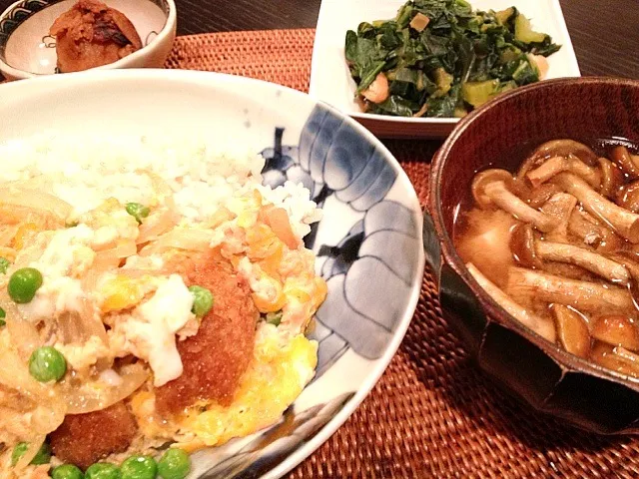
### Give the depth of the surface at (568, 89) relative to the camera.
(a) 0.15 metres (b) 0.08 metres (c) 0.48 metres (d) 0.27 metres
d

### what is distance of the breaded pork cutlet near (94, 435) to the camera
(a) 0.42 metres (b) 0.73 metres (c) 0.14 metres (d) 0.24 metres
d

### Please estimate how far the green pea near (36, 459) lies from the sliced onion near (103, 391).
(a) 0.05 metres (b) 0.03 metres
b

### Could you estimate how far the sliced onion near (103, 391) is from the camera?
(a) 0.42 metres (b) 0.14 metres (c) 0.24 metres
c

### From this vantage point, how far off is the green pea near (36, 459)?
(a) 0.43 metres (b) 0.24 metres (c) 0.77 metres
b

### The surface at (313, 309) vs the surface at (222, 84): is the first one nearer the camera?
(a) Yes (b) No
a

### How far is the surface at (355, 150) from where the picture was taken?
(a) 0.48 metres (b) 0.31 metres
b

